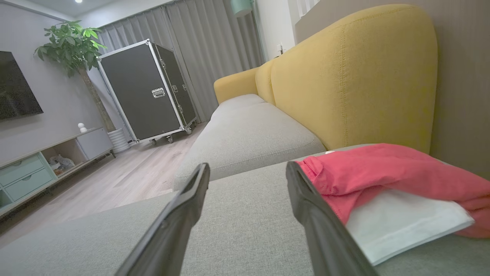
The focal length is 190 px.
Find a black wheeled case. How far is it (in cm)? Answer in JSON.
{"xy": [149, 92], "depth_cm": 244.5}
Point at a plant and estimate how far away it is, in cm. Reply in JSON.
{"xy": [68, 46], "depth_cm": 240.8}
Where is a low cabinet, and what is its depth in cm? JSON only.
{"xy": [46, 165], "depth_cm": 180.9}
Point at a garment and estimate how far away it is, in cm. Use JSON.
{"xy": [386, 180], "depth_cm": 19.4}
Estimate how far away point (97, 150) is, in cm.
248.6
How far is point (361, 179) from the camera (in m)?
0.206
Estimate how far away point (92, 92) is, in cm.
281.4
